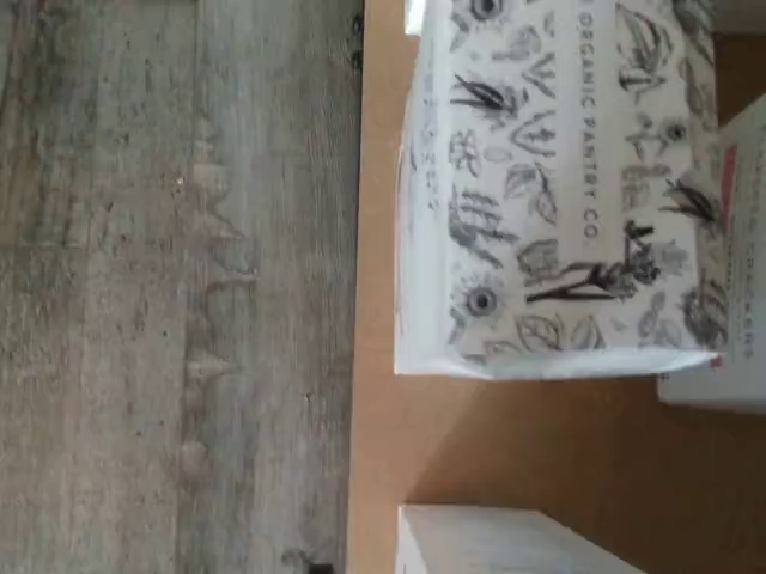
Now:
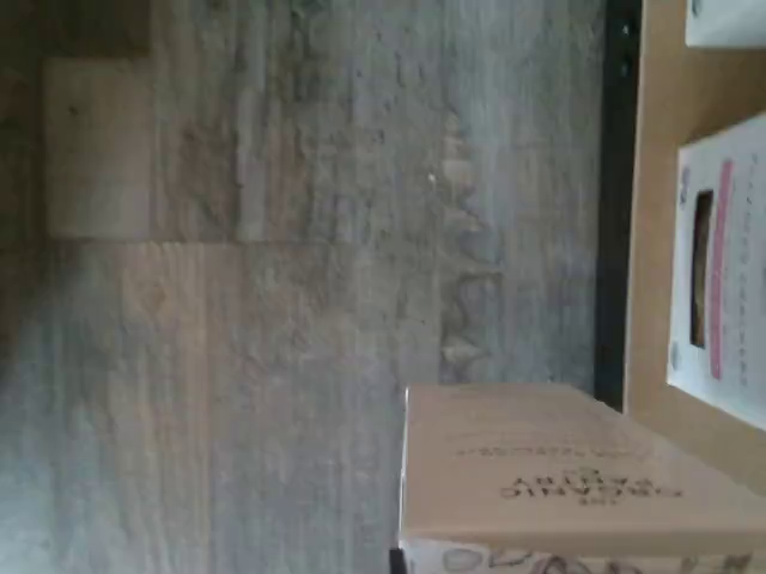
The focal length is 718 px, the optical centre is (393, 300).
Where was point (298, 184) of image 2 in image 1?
[31, 185]
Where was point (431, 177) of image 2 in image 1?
[179, 181]
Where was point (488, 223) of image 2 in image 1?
[241, 229]
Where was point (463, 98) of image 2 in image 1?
[215, 105]
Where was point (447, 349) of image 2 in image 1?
[191, 364]
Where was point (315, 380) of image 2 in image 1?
[33, 401]
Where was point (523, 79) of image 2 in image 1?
[277, 89]
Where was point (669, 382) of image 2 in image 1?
[397, 367]
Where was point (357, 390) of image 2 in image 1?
[83, 412]
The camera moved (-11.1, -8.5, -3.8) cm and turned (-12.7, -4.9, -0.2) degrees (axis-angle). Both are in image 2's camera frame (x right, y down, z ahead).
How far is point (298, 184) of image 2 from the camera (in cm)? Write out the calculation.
Same point in image 1: (31, 185)
Lens distortion: small
With the camera's turn undone = (31, 185) rotated by (12.7, 4.9, 0.2) degrees = (86, 20)
Disparity in x = 86 − 298 = -212 px
Pixels from centre = 86 − 393 = -307 px
Depth = (focal length × move right − pixels from centre × move ahead) / disparity = (718 × (-11.1) − (-307) × (-3.8)) / (-212) = (-7969.8 − 1166.6) / (-212) = -9136.4 / (-212) = 43.1 cm
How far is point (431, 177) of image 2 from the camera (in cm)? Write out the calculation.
Same point in image 1: (179, 181)
Lens distortion: small
With the camera's turn undone = (179, 181) rotated by (12.7, 4.9, 0.2) degrees = (234, 12)
Disparity in x = 234 − 431 = -197 px
Pixels from centre = 234 − 393 = -159 px
Depth = (focal length × move right − pixels from centre × move ahead) / disparity = (718 × (-11.1) − (-159) × (-3.8)) / (-197) = (-7969.8 − 604.2) / (-197) = -8574 / (-197) = 43.5 cm
